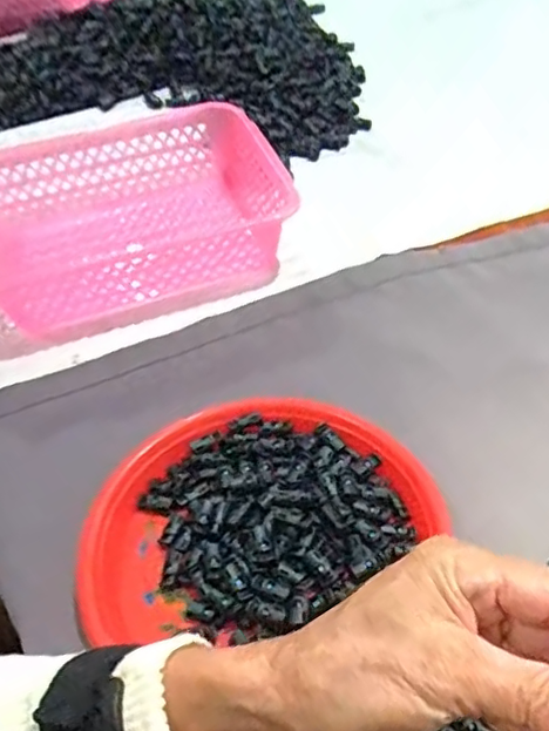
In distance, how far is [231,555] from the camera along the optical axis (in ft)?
1.53

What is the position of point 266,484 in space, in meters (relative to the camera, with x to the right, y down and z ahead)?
(-0.005, 0.091, 0.505)

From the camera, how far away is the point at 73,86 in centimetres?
97.6

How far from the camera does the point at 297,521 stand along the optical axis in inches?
18.72

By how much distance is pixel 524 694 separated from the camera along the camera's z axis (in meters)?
0.18

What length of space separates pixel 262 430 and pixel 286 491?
63 millimetres

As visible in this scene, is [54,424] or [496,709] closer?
[496,709]

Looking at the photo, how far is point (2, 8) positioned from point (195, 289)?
2.198 ft

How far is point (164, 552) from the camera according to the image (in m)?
0.49

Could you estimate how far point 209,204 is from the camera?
2.722ft

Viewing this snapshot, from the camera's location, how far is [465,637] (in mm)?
198

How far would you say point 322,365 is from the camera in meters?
0.60

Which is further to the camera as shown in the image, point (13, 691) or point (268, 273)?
point (268, 273)

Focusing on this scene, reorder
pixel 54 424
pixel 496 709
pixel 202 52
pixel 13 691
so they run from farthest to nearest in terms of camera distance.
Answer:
1. pixel 202 52
2. pixel 54 424
3. pixel 13 691
4. pixel 496 709

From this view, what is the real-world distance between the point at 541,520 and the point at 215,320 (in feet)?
1.14

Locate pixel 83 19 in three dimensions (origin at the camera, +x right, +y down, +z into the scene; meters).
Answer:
(-0.255, -0.460, 1.036)

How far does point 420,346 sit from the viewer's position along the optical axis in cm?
59.2

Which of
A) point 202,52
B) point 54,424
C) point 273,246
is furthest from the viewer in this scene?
point 202,52

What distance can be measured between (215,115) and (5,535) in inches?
18.83

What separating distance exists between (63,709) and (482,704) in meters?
0.15

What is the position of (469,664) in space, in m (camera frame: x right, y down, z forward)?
(0.059, 0.090, 0.190)

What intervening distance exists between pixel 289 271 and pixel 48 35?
571 mm

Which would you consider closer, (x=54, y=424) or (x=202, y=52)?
(x=54, y=424)
